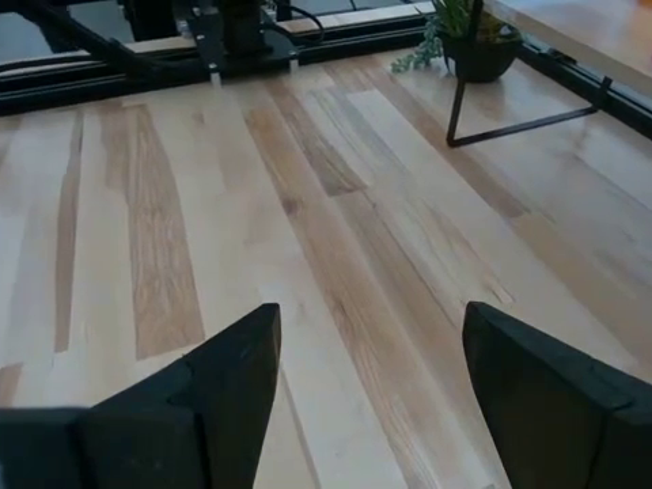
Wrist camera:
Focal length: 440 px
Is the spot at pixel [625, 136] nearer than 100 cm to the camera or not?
Yes.

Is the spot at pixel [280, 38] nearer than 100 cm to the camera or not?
Yes.

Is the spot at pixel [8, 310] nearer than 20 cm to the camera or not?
No.

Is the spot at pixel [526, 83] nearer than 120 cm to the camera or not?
Yes.

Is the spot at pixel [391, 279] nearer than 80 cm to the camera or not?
Yes.

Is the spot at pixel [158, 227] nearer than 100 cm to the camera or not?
Yes.

